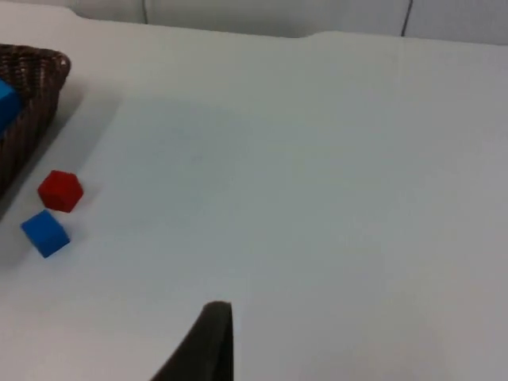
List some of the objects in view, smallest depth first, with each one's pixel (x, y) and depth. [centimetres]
blue cube: [44, 231], 46.3 cm
red cube: [61, 191], 49.4 cm
brown wicker basket: [38, 76], 60.1 cm

